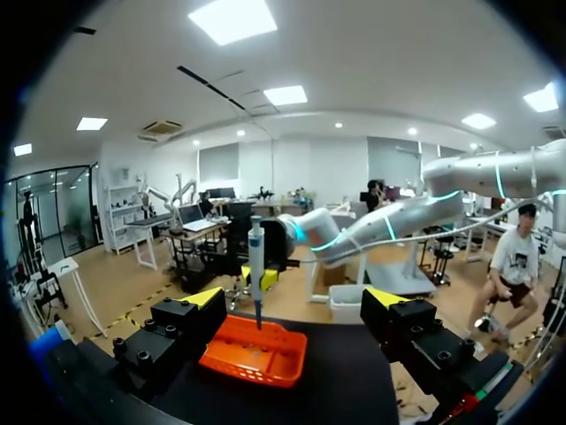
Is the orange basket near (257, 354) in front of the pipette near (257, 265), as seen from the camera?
no
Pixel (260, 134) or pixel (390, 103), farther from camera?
pixel (260, 134)
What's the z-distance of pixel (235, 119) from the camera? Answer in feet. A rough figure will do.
11
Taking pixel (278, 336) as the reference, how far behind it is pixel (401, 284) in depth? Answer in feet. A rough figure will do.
4
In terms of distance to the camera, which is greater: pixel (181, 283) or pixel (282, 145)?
pixel (282, 145)
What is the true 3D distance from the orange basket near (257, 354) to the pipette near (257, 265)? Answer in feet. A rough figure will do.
1
